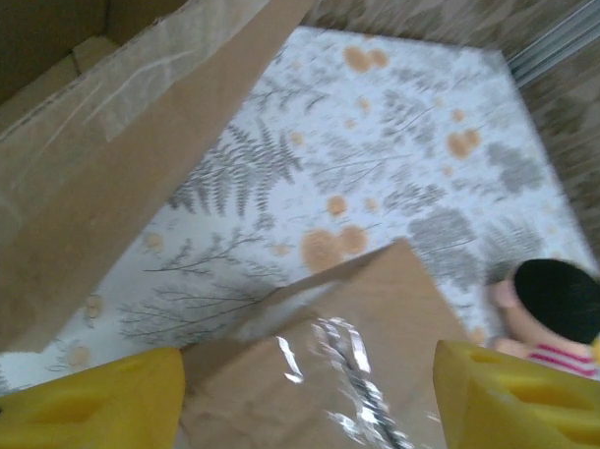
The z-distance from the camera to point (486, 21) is 57 cm.
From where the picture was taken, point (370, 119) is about 46 cm away.
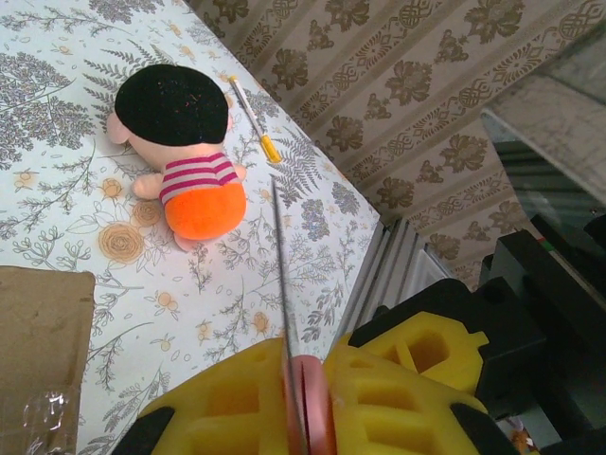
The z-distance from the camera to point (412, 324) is 11 cm.
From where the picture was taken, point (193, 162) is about 35 cm away.
